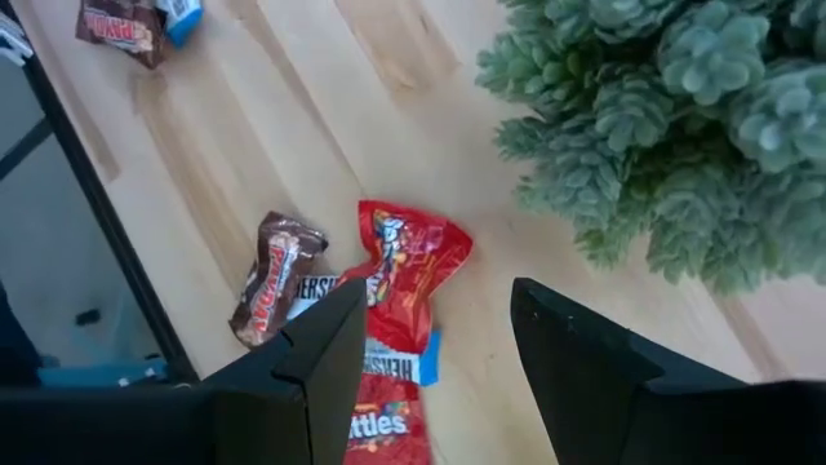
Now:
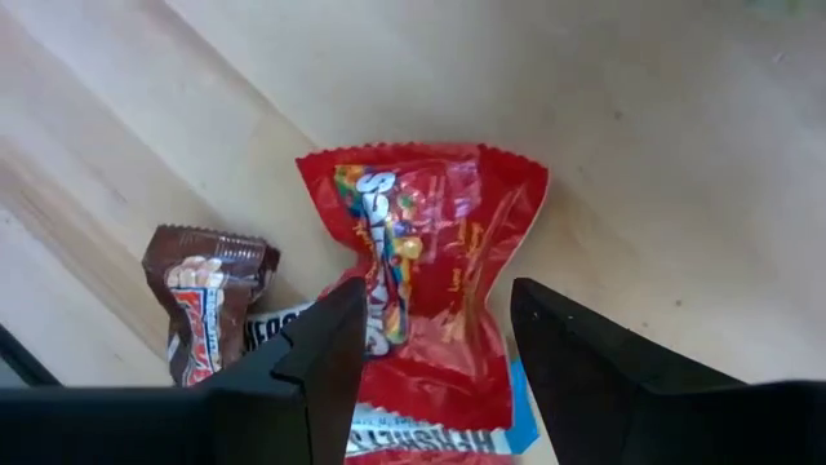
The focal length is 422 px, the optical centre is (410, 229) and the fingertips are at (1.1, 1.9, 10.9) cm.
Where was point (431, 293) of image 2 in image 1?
[403, 281]
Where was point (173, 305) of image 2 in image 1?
[265, 254]
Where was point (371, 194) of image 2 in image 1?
[389, 227]
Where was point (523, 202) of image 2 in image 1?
[459, 253]
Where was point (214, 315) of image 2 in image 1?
[289, 265]
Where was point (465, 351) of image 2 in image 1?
[410, 313]
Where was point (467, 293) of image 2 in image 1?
[420, 286]
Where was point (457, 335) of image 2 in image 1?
[409, 304]
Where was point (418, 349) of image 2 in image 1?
[389, 306]
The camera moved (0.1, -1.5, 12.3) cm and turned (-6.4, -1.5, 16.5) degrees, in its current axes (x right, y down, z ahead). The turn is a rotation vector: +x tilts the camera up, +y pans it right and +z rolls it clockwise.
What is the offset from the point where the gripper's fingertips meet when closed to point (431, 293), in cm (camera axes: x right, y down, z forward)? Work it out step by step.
Same point in image 1: (403, 281)
Lens distortion: small
With the camera's turn undone = (403, 281) rotated by (6.4, 1.5, -16.5) degrees = (422, 233)
Shift in y = 233 − 293 = -60 px
Pixels from centre = 233 − 229 = 4 px
Depth = (focal length × move down − pixels from centre × move ahead) ÷ shift = (422 × (-1.5) − 4 × 12.3) ÷ (-60) = (-633 − 49.2) ÷ (-60) = -682.2 ÷ (-60) = 11.4 cm
Right of the camera = (x − centre x) × depth ÷ focal length = (431 − 410) × 11.4 ÷ 422 = 0.6 cm
Down from the camera = (y − centre y) × depth ÷ focal length = (293 − 229) × 11.4 ÷ 422 = 1.7 cm
Offset = (right, down, depth) − fingertips = (0.6, 1.7, 11.4) − (1.1, 1.9, 10.9) = (-0.5, -0.2, 0.5) cm
Between the fingers? yes
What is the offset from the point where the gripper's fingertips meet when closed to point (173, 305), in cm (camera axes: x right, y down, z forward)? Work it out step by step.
Same point in image 1: (265, 254)
Lens distortion: small
With the camera's turn undone = (265, 254) rotated by (6.4, 1.5, -16.5) degrees = (284, 246)
Shift in x = 284 − 173 = 111 px
Pixels from centre = 284 − 410 = -126 px
Depth = (focal length × move right − pixels from centre × move ahead) ÷ shift = (422 × 0.1 − (-126) × 12.3) ÷ 111 = (42.2 − (-1549.8)) ÷ 111 = 1592 ÷ 111 = 14.3 cm
Right of the camera = (x − centre x) × depth ÷ focal length = (173 − 410) × 14.3 ÷ 422 = -8.0 cm
Down from the camera = (y − centre y) × depth ÷ focal length = (305 − 229) × 14.3 ÷ 422 = 2.6 cm
Offset = (right, down, depth) − fingertips = (-8.0, 2.6, 14.3) − (1.1, 1.9, 10.9) = (-9.1, 0.7, 3.4) cm
Between the fingers? no
